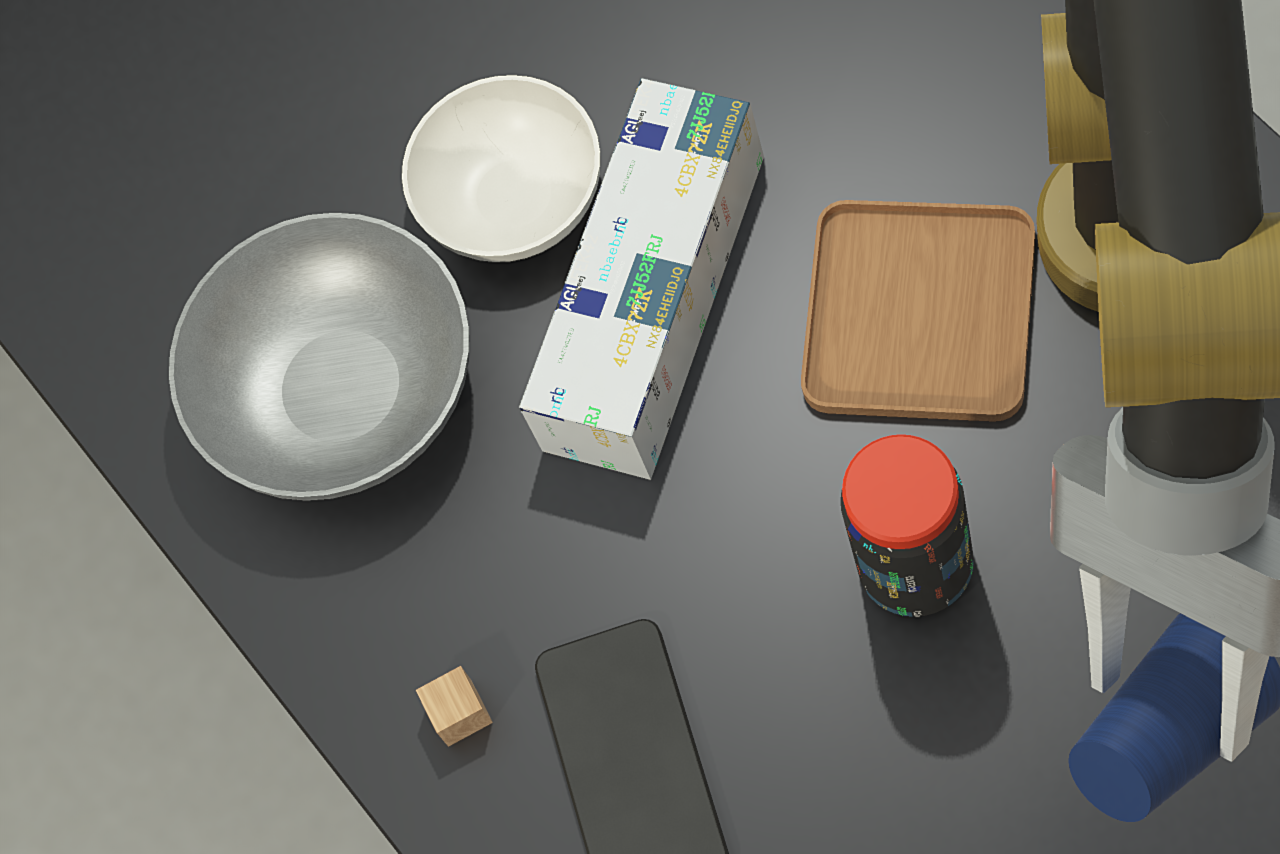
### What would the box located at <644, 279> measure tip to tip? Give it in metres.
0.23m.

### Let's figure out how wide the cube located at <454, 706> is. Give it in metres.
0.03m.

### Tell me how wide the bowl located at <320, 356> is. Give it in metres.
0.18m.

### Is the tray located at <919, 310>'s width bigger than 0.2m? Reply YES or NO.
NO.

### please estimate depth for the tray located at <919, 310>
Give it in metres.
1.64m.

